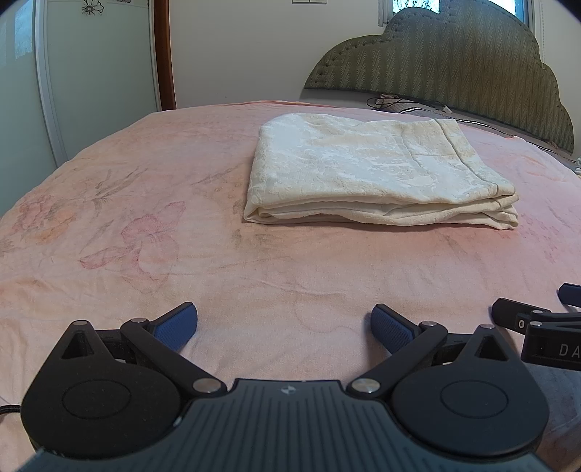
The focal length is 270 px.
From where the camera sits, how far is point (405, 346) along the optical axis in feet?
0.26

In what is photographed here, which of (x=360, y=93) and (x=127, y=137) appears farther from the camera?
(x=360, y=93)

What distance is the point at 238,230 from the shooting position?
0.21 metres

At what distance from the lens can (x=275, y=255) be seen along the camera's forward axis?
0.621 feet

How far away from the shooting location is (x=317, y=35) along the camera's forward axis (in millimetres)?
1062

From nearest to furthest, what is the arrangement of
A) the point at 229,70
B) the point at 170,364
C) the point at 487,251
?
the point at 170,364 < the point at 487,251 < the point at 229,70

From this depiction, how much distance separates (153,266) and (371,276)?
0.15 meters

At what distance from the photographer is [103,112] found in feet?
2.55

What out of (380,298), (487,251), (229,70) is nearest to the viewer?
(380,298)

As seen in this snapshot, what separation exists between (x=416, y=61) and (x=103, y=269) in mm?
1531

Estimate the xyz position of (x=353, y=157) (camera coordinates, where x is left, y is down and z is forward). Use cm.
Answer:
(-6.8, -9.0, 26.7)

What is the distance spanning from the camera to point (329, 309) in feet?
0.52

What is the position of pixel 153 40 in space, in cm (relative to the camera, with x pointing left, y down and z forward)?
(72.4, -110.1, 102.0)

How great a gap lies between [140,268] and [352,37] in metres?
1.44

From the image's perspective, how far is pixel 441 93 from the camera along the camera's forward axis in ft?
3.72

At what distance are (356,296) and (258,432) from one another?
5.04 inches

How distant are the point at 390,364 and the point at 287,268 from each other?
115 millimetres

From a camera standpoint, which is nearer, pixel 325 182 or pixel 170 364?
pixel 170 364

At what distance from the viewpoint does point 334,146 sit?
0.29 m

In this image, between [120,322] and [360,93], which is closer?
[120,322]

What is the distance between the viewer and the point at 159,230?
0.20 metres

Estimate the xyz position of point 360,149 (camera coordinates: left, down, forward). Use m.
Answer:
(-0.083, -0.108, 0.291)

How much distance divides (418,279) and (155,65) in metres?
1.60
